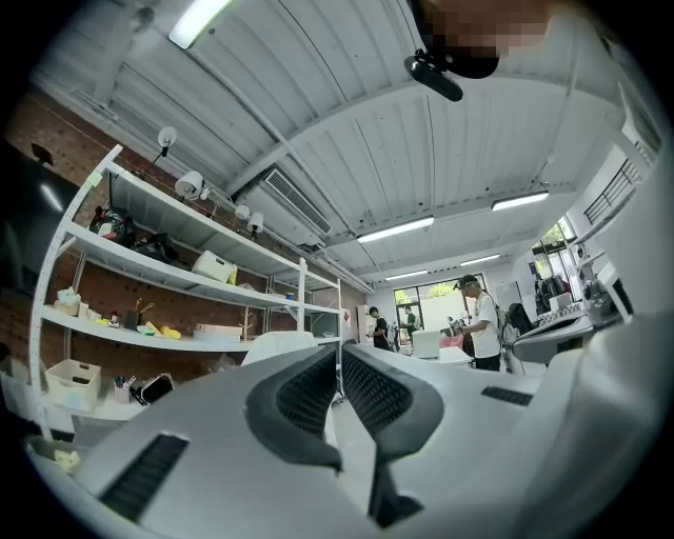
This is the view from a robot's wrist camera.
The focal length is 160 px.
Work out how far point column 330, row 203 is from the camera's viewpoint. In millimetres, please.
2236
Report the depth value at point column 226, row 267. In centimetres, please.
102.4
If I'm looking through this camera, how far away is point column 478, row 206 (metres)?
1.914
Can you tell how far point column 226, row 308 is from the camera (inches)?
59.5
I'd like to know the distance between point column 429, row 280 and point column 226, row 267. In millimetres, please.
6007
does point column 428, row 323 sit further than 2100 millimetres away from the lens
Yes
